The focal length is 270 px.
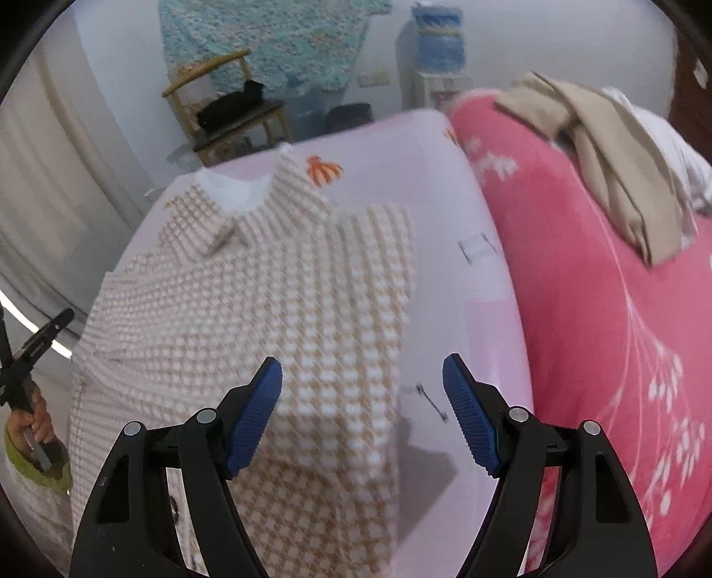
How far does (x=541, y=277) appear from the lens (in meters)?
0.206

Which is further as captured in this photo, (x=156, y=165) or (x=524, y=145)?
(x=156, y=165)

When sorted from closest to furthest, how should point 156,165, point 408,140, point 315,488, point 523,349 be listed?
point 315,488 < point 523,349 < point 408,140 < point 156,165

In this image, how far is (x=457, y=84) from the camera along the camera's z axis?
3.322 ft

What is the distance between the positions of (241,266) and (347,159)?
24.7 centimetres

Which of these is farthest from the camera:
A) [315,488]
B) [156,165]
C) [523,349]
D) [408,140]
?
[156,165]

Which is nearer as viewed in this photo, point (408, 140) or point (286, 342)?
point (286, 342)

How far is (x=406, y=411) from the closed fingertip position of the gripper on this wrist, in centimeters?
6.7

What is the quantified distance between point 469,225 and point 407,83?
4.934 feet

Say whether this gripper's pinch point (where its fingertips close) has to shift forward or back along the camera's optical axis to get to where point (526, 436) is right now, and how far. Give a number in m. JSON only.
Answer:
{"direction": "back", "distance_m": 0.067}

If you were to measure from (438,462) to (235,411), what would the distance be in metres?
0.139

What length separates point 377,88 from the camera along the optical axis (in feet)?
4.125

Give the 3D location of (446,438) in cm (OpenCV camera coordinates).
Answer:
(5.6, 9.9, 16.0)

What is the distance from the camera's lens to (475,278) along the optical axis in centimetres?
22.2

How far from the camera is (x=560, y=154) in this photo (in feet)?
0.861

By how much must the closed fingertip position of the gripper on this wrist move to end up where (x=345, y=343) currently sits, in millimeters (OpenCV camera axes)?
(-14, 0, 61)

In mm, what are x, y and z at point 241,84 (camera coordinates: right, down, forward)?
(-721, -1238, 1156)

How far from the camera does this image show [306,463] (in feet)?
0.485

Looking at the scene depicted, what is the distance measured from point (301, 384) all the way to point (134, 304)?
0.268m

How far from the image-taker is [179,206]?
299 mm

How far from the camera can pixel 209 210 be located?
32.1 centimetres

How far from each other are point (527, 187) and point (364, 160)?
238 mm

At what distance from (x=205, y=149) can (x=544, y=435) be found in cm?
119.3

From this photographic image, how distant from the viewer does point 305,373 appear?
0.184 metres

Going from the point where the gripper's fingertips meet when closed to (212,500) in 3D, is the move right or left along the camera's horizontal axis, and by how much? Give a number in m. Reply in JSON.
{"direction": "left", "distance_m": 0.036}

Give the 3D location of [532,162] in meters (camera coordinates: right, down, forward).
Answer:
(0.209, -0.160, 0.261)

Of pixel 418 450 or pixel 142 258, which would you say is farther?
pixel 142 258
